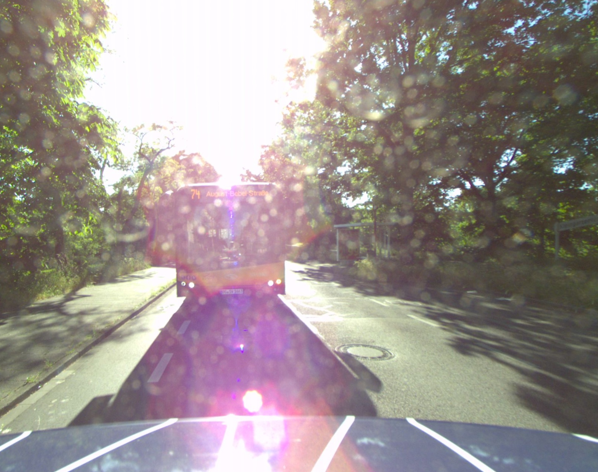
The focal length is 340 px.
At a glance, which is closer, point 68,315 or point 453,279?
point 68,315

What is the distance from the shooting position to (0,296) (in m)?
6.83

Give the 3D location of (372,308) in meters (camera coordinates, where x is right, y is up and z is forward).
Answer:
(1.69, -1.80, 9.00)

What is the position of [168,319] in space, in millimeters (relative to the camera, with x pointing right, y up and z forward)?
(-2911, -1845, 7159)

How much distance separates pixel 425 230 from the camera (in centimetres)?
3167

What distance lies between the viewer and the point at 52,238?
10167 mm

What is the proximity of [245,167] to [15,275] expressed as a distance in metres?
41.2

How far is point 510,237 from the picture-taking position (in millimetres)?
22878

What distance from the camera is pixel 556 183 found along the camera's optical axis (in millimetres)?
15117

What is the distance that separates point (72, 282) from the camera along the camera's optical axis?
32.5 ft

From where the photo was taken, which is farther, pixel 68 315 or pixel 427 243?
pixel 427 243

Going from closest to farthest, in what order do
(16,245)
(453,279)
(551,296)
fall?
1. (16,245)
2. (551,296)
3. (453,279)

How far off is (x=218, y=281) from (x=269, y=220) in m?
1.92

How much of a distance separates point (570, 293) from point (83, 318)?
422 inches

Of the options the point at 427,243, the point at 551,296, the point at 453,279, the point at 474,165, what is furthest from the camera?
the point at 427,243

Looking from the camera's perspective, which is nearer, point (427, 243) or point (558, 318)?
point (558, 318)

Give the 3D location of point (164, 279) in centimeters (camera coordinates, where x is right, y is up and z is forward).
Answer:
(-584, -185, 1387)

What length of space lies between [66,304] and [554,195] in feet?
69.2

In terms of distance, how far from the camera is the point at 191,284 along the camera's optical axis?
24.1ft

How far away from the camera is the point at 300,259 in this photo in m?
27.8

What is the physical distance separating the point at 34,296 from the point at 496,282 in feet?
40.2

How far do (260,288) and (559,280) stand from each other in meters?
7.85

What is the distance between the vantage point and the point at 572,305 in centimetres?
854
